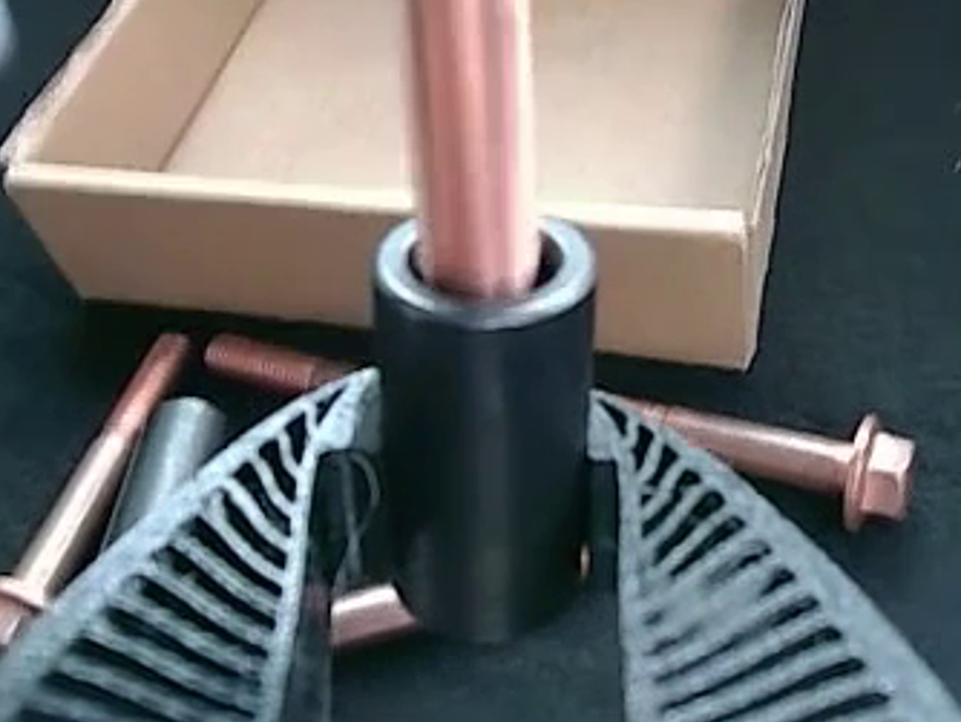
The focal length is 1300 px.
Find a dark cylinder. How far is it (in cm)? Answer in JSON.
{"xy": [168, 455], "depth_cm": 24.6}
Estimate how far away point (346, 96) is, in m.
0.341
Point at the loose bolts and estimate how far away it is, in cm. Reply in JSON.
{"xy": [755, 450], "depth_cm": 24.6}
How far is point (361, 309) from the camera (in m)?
0.277
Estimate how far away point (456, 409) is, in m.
0.109
